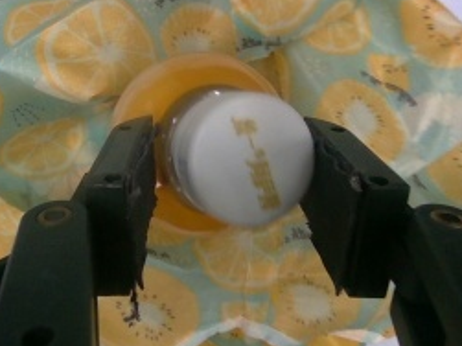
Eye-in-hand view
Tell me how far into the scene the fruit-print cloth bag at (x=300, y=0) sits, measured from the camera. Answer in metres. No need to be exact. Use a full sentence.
Seen from the camera, the fruit-print cloth bag at (x=300, y=0) lies at a depth of 0.19 metres.
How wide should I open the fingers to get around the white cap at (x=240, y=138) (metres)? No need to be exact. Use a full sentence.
To grasp the white cap at (x=240, y=138), the gripper must open about 0.03 metres.
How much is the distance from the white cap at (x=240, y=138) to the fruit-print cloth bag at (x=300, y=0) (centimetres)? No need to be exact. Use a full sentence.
Between the white cap at (x=240, y=138) and the fruit-print cloth bag at (x=300, y=0), the distance is 13 centimetres.
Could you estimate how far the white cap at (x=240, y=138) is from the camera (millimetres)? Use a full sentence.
The camera sees the white cap at (x=240, y=138) at a depth of 86 millimetres.
